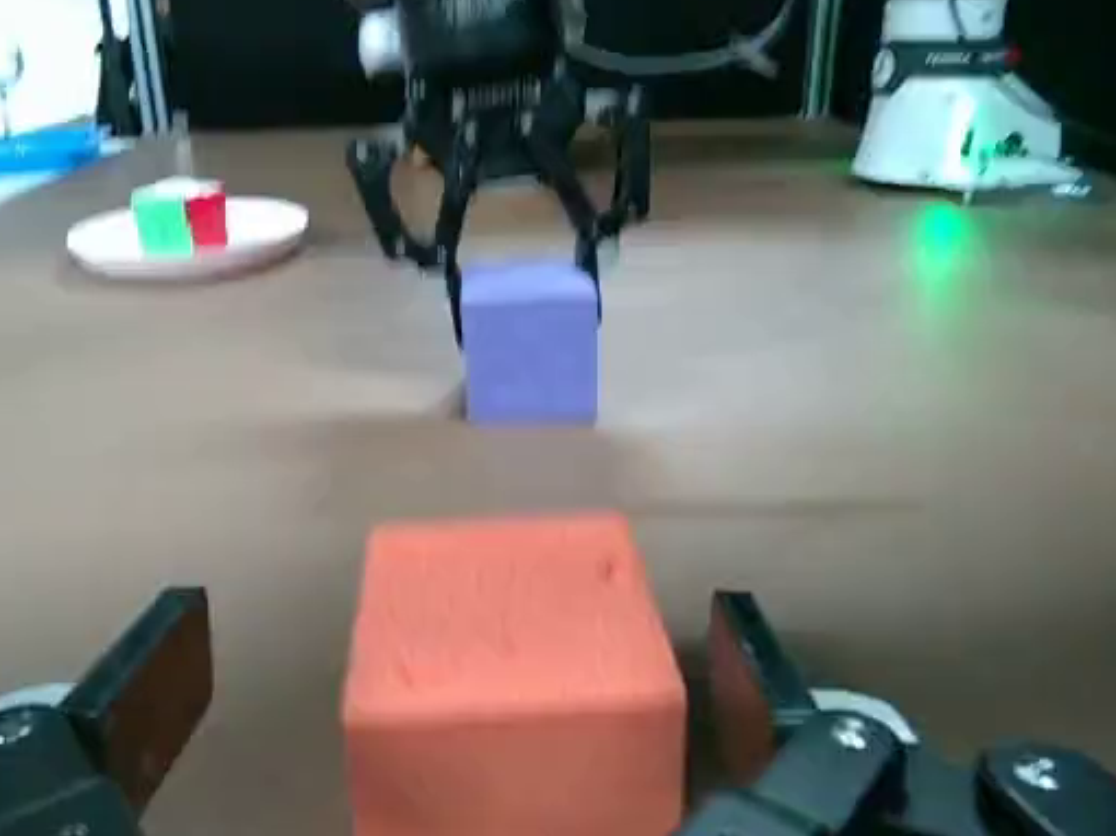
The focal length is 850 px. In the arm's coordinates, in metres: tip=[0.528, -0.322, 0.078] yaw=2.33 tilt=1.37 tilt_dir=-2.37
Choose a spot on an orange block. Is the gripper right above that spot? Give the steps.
Orange block: at (517, 668)
Spot straight below the gripper: (468, 656)
Error right in the image ≈ 0.009 m
Error up in the image ≈ -0.003 m
Image right, in the arm's axes = (cos(yaw), sin(yaw)) = (cos(2.33), sin(2.33)) = (-0.688, 0.725)
Image up, in the arm's axes = (-sin(yaw), cos(yaw)) = (-0.725, -0.688)
Move = error right × image right + error up × image up = 0.009 × (-0.688, 0.725) + (-0.003) × (-0.725, -0.688) = (-0.004, 0.009) m
Target = tip + move = (0.528, -0.322) + (-0.004, 0.009) = (0.524, -0.313) m
Length of the move = √((-0.004)² + 0.009²) = 0.010 m
Lined up (within 0.02 m)? 0.010 < 0.02, so yes
